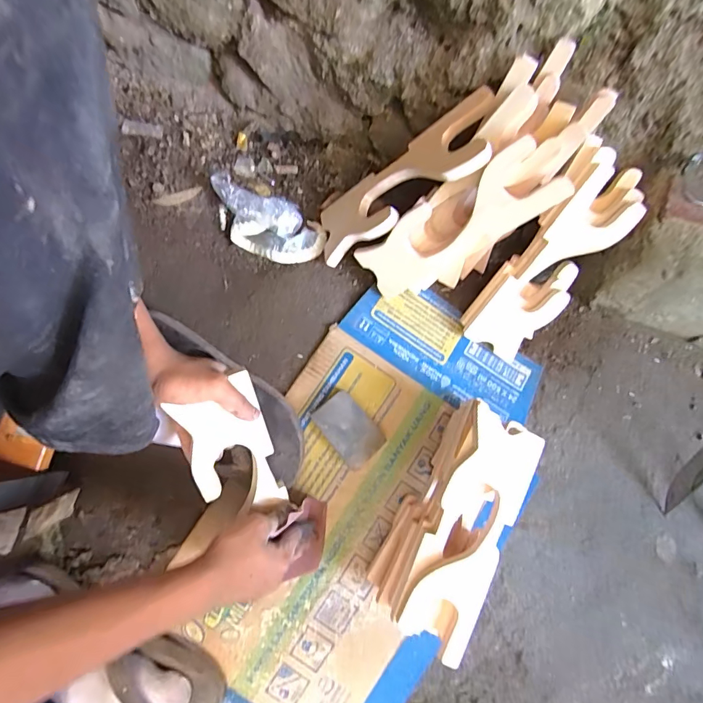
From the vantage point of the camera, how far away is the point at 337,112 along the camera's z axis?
0.515m

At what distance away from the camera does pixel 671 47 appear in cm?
38.9

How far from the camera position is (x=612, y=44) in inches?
15.83

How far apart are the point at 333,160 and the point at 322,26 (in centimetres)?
14.6

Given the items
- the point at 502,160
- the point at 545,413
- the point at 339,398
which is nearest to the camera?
the point at 502,160

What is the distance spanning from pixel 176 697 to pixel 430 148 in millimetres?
635

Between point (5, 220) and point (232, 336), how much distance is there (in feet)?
1.280

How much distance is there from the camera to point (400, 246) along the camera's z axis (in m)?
0.482

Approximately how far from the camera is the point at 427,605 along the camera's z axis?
0.394 meters

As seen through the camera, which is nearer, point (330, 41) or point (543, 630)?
point (330, 41)

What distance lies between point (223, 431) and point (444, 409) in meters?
0.263

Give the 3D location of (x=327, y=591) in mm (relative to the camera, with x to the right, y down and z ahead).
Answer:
(-27, 274, 481)

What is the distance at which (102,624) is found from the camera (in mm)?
283

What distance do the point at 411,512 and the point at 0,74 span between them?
0.463 m

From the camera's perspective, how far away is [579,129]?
1.253 ft

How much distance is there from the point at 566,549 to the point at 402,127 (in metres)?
0.547

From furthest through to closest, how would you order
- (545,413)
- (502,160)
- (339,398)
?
(545,413)
(339,398)
(502,160)

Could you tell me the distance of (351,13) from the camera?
404mm

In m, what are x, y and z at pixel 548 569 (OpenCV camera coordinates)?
(0.235, 0.260, 0.501)

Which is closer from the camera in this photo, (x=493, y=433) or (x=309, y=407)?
(x=493, y=433)

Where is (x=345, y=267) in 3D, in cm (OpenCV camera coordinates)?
(-0.8, -10.7, 53.5)

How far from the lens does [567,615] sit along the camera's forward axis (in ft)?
1.632

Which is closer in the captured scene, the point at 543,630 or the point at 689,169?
the point at 689,169
